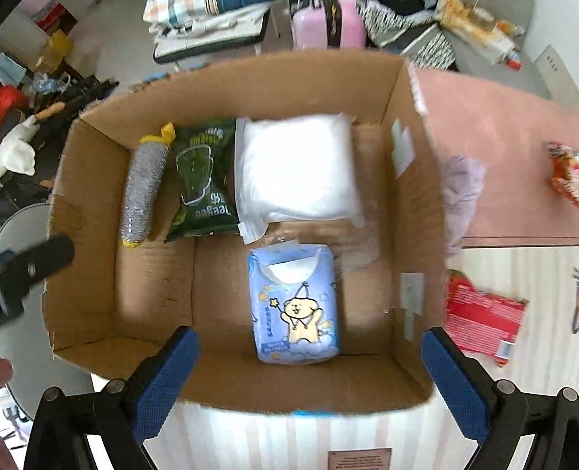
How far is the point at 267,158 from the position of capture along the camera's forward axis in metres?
0.214

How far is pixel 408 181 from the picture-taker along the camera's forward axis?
0.191 meters

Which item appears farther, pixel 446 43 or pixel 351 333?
pixel 446 43

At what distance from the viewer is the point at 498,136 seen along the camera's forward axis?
24.6cm

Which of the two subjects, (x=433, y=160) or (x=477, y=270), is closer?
(x=433, y=160)

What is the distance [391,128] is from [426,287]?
0.488ft

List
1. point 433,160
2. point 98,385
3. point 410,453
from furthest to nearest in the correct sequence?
point 98,385 > point 410,453 > point 433,160

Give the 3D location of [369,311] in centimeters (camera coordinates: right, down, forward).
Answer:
(7.4, 7.1, 23.3)

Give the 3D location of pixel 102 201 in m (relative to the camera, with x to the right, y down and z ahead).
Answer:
(-0.225, -0.044, 0.263)

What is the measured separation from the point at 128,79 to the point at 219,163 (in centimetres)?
173.7

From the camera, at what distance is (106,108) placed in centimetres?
20.5

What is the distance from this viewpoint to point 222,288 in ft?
0.844

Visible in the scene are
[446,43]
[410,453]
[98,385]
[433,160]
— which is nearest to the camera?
[433,160]

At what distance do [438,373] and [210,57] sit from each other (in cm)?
157.9

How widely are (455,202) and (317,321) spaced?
16.1cm

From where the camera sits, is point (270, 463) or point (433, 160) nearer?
point (433, 160)

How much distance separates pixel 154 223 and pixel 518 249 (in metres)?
0.421

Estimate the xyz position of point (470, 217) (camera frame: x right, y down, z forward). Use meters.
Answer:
(0.170, -0.019, 0.211)

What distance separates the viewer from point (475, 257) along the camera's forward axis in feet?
0.761

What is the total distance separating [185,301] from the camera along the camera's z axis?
0.260 metres

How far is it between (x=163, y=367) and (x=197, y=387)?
108mm

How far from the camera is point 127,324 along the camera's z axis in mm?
265

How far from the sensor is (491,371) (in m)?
0.208
